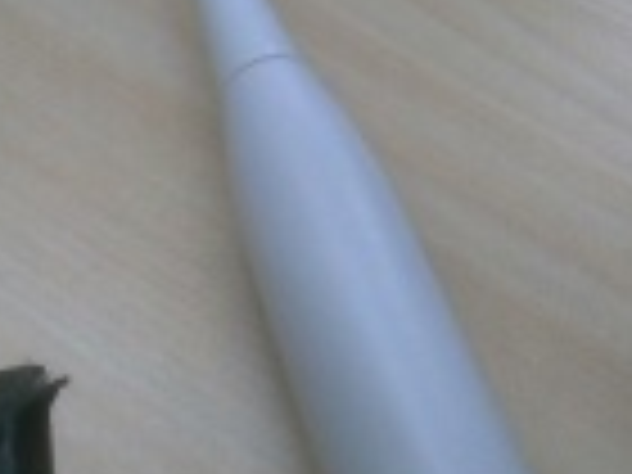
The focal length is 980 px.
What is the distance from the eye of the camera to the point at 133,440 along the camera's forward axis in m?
0.145

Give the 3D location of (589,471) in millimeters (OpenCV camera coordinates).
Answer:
(42, 36, 148)

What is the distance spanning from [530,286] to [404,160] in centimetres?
3.3

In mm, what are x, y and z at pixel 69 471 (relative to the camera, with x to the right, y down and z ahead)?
(-36, 35, 142)

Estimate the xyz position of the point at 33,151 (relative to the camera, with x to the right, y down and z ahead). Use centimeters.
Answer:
(-5.0, -1.5, 17.6)

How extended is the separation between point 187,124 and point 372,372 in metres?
0.070

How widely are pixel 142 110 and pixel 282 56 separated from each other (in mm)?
30

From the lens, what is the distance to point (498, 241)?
173mm

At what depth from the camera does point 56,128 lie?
18.0cm

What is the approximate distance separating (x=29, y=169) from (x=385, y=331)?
7.5 cm

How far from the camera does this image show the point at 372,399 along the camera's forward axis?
0.131 metres

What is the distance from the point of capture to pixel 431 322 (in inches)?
5.48

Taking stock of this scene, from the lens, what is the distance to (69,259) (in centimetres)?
16.3

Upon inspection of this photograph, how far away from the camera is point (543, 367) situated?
158 mm

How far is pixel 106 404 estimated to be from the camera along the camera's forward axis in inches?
5.84

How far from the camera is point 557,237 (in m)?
0.174

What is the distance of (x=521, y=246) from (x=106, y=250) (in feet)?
0.234
